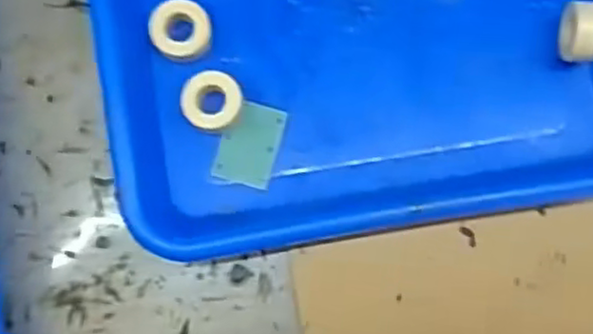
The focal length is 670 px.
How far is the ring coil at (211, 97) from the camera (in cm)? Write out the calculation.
Opposite edges: (179, 101), (244, 101)
Real size ~ 3.0 cm
Size in the image = 244 - 179 = 65 px
Depth = focal length * real size / size in the image = 670 * 3.0 / 65 = 30.9 cm
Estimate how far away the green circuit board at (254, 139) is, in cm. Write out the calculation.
Opposite edges: (261, 104), (238, 185)
Real size ~ 4.0 cm
Size in the image = sqrt((261 - 238)**2 + (185 - 104)**2) = 84 px
Depth = focal length * real size / size in the image = 670 * 4.0 / 84 = 31.9 cm
